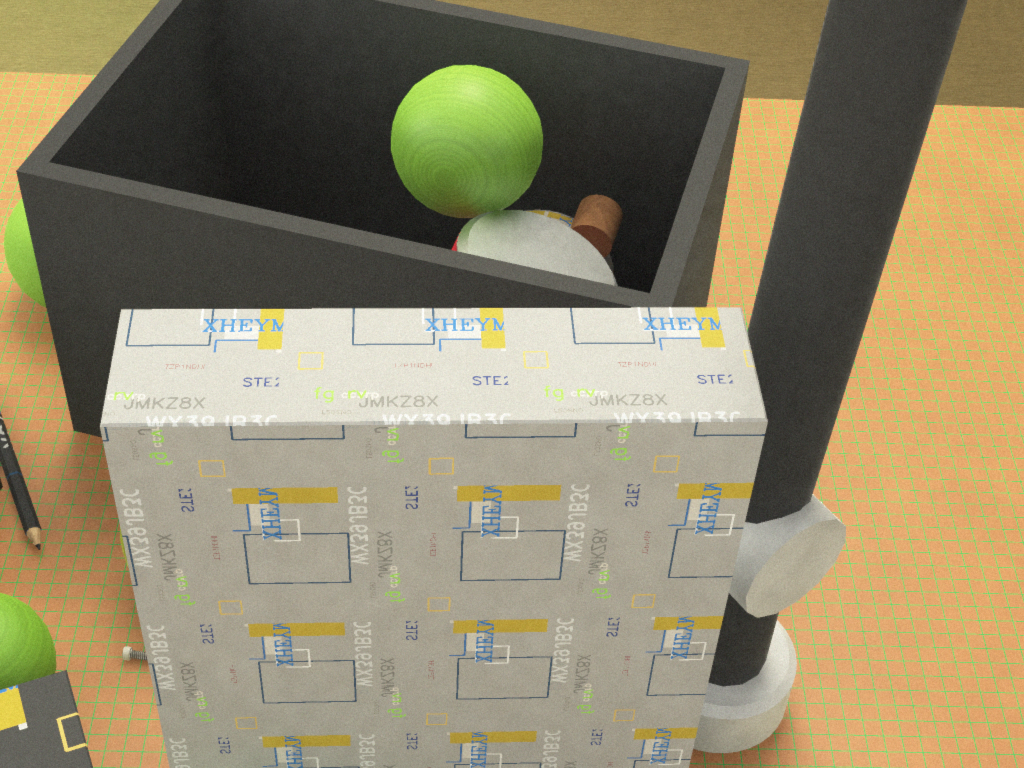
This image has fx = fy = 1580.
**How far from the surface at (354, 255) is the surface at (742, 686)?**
25.3 centimeters

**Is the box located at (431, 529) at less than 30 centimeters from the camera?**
nope

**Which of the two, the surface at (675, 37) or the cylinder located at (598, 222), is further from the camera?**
the surface at (675, 37)

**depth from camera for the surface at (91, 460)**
81.6 centimeters

